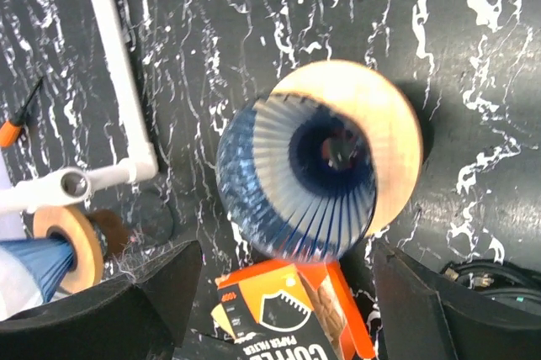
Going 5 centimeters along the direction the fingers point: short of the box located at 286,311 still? yes
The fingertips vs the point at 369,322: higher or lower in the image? higher
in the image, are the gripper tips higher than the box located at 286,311 yes
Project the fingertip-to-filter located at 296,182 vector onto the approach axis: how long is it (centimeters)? 9.1 centimeters
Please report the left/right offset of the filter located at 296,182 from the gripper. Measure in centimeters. right by 0.4 centimeters
